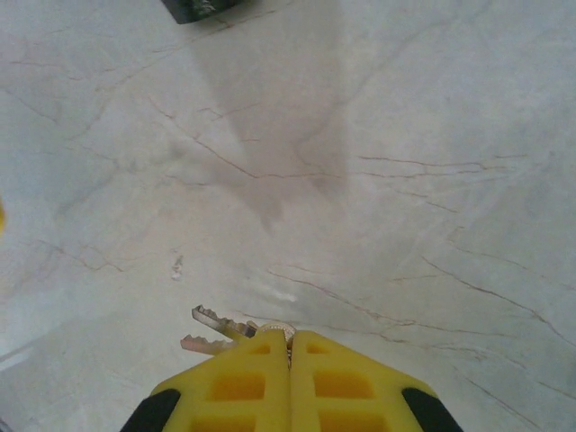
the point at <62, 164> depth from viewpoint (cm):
17.8
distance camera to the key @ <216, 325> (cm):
13.5
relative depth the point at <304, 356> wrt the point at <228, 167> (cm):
-4.8
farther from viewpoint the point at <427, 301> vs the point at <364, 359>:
point at <427, 301>
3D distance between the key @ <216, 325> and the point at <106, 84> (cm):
11.3
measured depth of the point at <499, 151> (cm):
8.2
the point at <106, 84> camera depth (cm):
15.3
